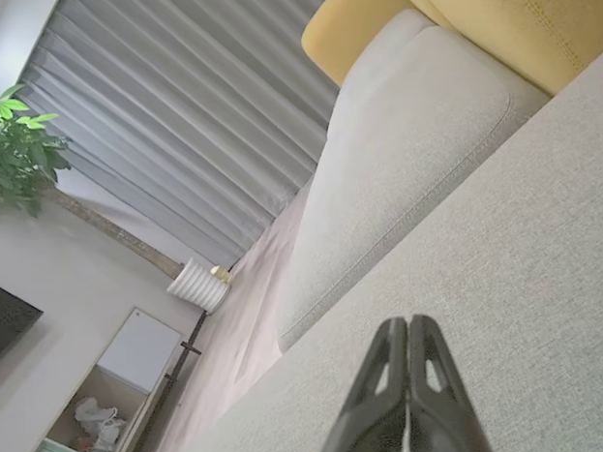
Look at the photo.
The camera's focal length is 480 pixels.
The camera depth at the spot at column 342, row 218 is 0.79 m.
The camera depth at the spot at column 103, row 183 is 4.46 m.
The camera depth at the spot at column 563, row 10 is 0.47 m.
The camera depth at the spot at column 78, row 226 is 3.87 m.
The camera depth at the spot at column 35, row 307 is 3.09 m.
